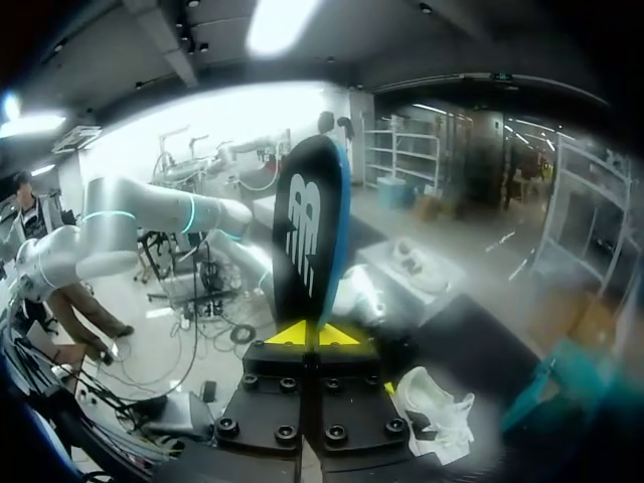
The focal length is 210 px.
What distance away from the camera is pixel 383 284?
2.326 ft

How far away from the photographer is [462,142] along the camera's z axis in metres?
2.594

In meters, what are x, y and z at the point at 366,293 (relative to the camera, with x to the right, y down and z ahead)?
(0.143, 0.140, 0.565)

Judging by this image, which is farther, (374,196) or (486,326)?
(374,196)

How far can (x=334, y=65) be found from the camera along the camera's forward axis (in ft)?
12.021

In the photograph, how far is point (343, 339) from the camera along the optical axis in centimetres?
9.2

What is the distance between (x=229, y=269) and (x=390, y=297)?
187.4 centimetres

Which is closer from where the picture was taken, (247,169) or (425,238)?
(425,238)

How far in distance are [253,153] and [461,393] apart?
4.370 m

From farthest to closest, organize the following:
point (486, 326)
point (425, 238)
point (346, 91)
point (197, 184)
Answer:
point (346, 91) > point (197, 184) > point (425, 238) > point (486, 326)

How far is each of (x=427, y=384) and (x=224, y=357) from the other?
1383 mm

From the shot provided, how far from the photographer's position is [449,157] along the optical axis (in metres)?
2.650

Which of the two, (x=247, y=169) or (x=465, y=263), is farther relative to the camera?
(x=247, y=169)

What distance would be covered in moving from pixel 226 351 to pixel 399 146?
4417mm

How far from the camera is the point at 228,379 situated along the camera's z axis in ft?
3.611

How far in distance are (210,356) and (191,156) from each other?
3.228 m

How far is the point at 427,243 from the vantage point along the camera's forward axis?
2.608 metres

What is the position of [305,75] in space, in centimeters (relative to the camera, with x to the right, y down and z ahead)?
(-21.5, -368.5, 363.3)

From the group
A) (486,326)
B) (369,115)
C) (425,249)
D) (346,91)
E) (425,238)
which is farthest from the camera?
(369,115)

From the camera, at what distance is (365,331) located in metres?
0.523

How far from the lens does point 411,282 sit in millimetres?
766

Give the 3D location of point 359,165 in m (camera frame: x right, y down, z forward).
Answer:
(1.128, -1.954, 5.051)

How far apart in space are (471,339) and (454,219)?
349.9 cm
